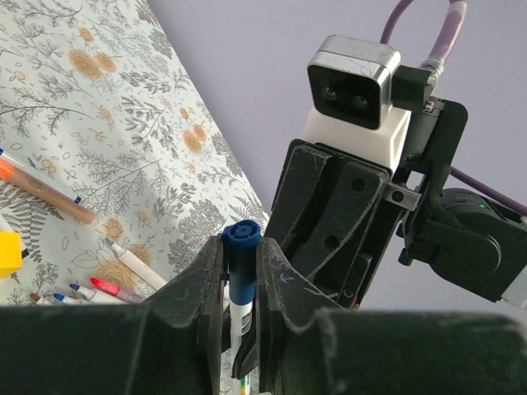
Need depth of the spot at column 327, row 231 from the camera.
Maybe 7.5 inches.

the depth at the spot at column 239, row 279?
Looks like 5.4 inches.

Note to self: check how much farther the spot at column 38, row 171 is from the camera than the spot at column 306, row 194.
It's 3.6 inches farther away.

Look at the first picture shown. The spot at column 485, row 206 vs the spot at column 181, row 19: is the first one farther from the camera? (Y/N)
N

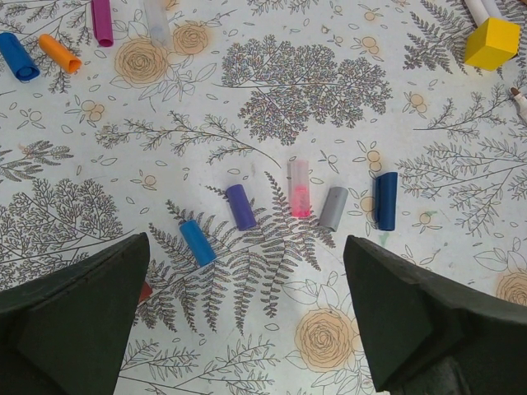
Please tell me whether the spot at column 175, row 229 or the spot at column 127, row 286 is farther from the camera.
My answer is the spot at column 175, row 229.

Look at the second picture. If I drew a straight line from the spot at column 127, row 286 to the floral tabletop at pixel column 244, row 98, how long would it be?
Roughly 7.0 inches.

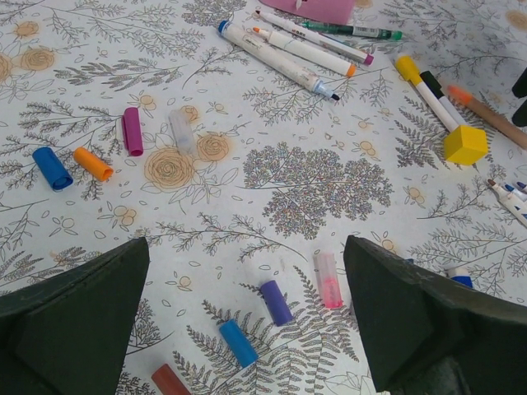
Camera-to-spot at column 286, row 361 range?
It's roughly 9.3 inches from the lens.

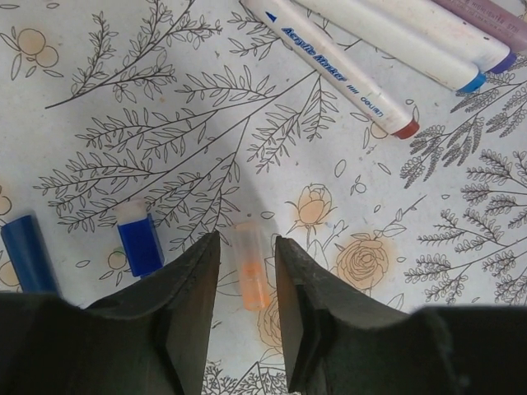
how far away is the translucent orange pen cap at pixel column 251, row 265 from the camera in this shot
Depth: 6.4 inches.

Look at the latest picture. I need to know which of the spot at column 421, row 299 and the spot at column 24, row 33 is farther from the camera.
Probably the spot at column 421, row 299.

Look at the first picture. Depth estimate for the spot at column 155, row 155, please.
Approximately 17.7 inches.

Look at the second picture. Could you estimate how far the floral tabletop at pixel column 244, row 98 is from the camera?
Around 10.4 inches.

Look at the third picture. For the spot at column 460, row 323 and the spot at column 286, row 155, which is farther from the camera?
That's the spot at column 286, row 155.

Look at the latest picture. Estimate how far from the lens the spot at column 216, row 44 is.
5.8 inches or so.

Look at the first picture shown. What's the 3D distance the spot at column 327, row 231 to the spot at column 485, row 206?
That's roughly 6.1 inches.

